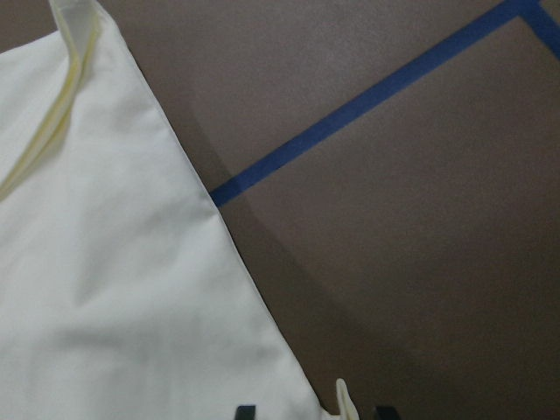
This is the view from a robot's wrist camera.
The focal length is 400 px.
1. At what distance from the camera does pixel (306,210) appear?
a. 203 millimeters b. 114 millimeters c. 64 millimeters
a
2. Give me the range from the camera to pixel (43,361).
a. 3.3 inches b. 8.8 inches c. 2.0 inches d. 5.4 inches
b
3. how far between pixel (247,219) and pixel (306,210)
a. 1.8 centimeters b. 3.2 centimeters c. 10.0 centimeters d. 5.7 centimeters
b
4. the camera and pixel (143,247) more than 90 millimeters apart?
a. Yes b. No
a
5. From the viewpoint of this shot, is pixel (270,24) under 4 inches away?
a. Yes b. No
b
